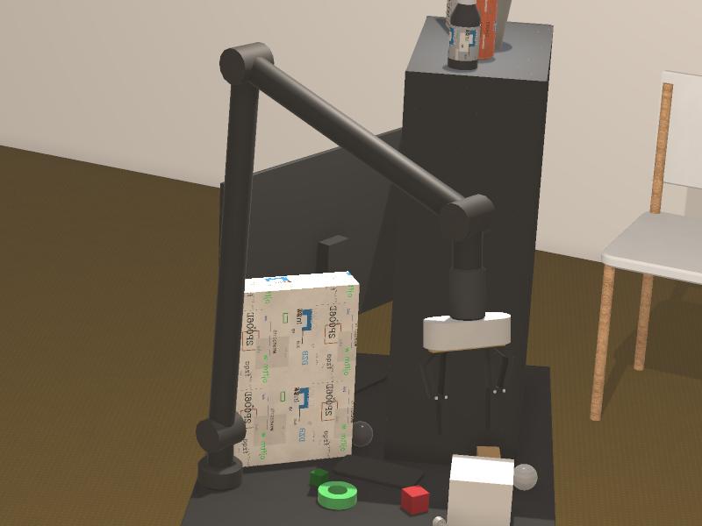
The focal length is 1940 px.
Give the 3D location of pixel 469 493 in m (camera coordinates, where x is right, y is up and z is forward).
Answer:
(0.185, -0.359, 3.029)

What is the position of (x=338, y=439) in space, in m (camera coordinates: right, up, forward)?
(-0.021, -0.296, 3.257)

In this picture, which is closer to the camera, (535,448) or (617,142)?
(535,448)

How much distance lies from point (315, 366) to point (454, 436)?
0.264 m

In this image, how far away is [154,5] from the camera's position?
21.705 ft

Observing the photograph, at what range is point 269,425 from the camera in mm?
3207

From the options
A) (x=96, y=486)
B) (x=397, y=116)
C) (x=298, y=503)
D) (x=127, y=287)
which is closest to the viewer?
(x=298, y=503)

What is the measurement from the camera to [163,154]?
678.2cm

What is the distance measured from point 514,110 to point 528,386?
72.2 cm

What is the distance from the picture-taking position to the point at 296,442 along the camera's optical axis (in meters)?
3.233

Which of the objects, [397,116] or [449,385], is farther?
[397,116]

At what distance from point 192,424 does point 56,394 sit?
395mm

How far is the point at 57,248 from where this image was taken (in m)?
6.092

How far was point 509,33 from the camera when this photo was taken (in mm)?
3297

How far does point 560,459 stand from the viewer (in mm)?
4839

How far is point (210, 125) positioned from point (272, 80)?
3.838 metres

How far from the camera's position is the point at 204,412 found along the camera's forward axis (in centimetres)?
500.8

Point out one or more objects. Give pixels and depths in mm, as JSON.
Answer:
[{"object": "cube", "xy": [318, 477], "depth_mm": 3156}, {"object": "ball", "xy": [525, 477], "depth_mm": 3161}]
